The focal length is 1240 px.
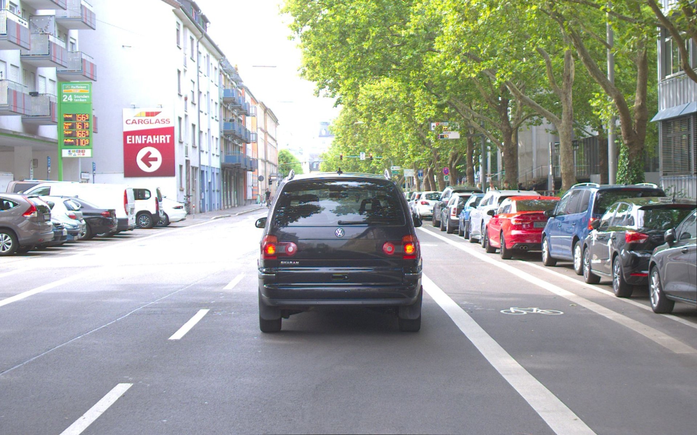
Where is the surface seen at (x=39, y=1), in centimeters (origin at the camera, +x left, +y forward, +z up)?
(1453, 5879, 993)

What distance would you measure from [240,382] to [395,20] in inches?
1456

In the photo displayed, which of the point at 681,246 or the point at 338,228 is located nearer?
the point at 338,228

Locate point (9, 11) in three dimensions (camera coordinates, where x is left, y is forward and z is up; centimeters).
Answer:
(1356, 5013, 809)

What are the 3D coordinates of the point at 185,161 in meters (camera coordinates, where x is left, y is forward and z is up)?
(9.48, 73.38, 3.06)

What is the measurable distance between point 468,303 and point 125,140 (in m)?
58.5

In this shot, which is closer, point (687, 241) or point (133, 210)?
point (687, 241)

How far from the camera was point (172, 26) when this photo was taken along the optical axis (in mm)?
73218

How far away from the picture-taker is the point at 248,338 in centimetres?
1314

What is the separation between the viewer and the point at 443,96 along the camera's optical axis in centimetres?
7154

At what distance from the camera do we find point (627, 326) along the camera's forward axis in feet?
46.7

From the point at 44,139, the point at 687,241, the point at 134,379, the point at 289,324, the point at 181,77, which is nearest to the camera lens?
the point at 134,379

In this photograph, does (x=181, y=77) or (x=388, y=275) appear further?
(x=181, y=77)

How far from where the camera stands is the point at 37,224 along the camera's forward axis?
3201cm

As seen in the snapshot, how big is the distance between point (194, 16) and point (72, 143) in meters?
15.2

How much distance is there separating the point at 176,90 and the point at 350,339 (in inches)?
2425

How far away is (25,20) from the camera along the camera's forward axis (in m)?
50.6

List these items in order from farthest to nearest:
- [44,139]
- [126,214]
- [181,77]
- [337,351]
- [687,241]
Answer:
1. [181,77]
2. [44,139]
3. [126,214]
4. [687,241]
5. [337,351]

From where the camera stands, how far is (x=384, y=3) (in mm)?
46590

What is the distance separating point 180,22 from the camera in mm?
73223

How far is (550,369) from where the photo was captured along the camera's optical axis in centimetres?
1104

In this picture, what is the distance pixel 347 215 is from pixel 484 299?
18.7 feet

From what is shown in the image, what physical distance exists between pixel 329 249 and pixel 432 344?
4.86 ft
